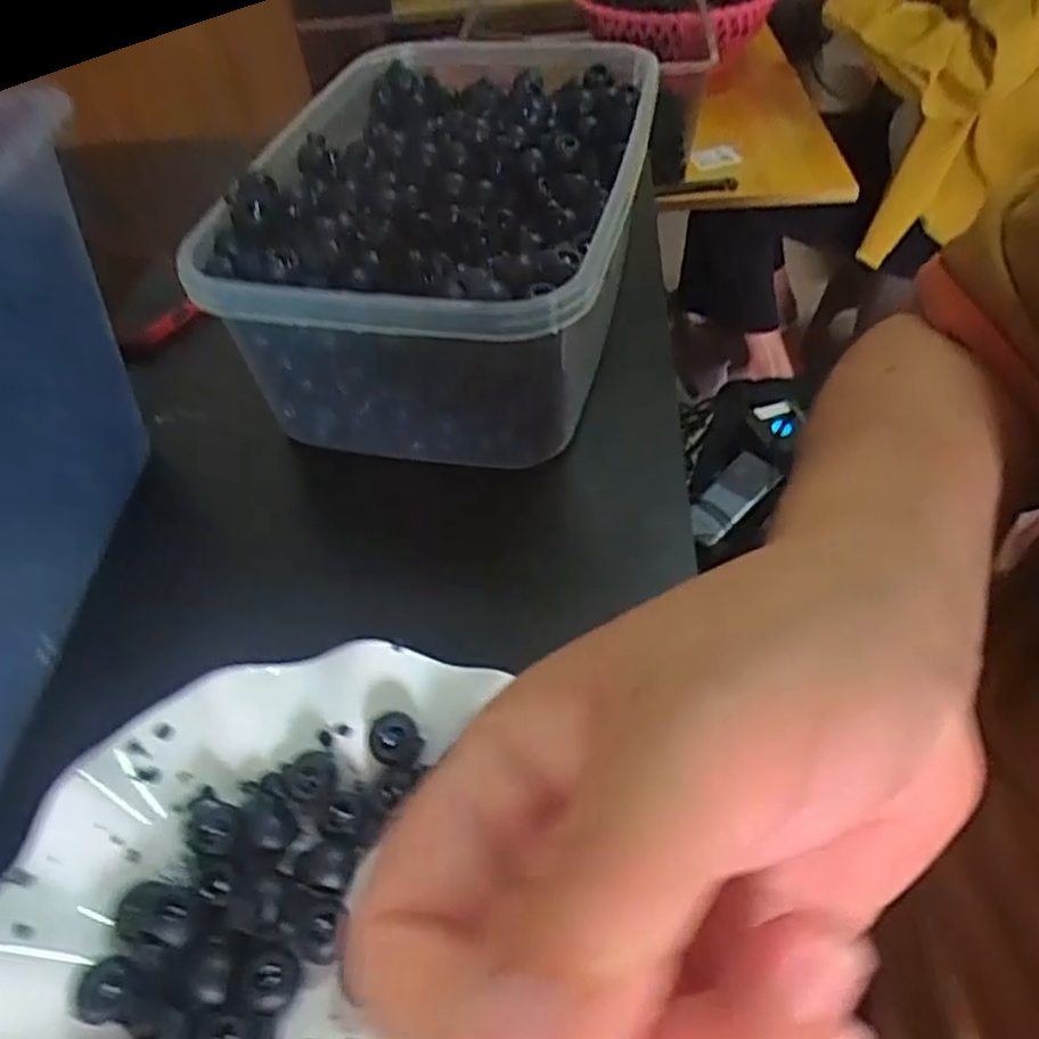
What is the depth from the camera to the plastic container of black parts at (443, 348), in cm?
38.8
